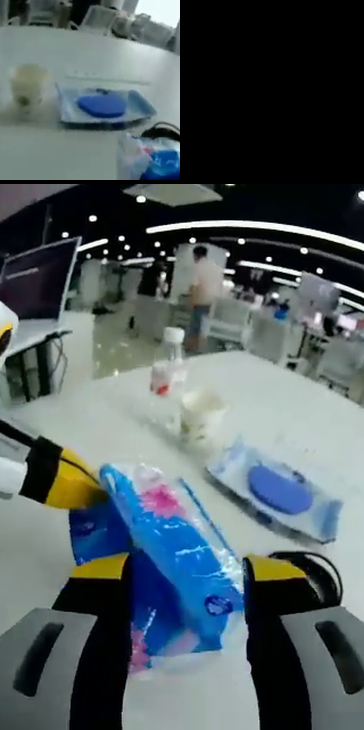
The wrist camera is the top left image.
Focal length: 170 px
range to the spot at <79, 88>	16 inches.
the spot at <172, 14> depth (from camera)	115 inches.
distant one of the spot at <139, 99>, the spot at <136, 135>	The spot at <139, 99>.
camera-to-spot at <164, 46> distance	90 inches.
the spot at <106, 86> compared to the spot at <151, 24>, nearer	The spot at <106, 86>.
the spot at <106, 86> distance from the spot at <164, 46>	88 inches.
